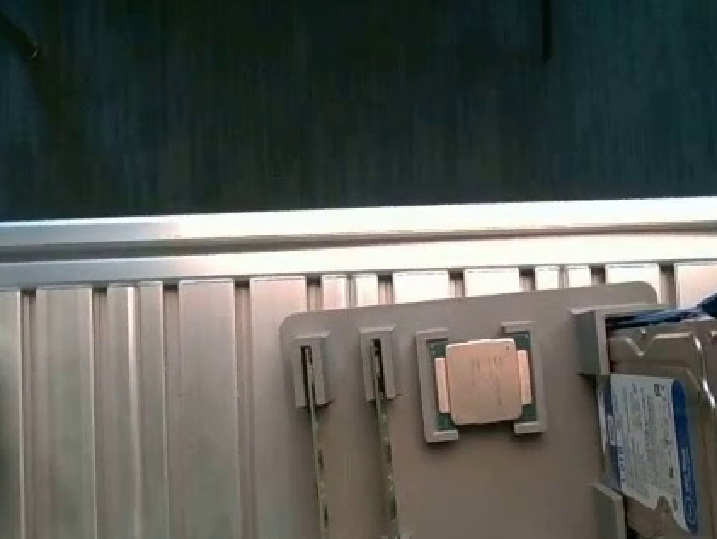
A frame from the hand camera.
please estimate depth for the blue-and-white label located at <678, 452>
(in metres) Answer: It's about 0.246 metres away.
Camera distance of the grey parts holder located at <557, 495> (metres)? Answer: Its depth is about 0.348 metres.
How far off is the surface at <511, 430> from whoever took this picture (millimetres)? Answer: The camera is 354 millimetres from the surface at <511, 430>.
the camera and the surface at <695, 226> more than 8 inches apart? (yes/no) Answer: yes
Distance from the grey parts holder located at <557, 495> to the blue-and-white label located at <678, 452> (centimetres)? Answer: It's about 11.6 centimetres.
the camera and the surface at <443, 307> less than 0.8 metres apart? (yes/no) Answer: yes
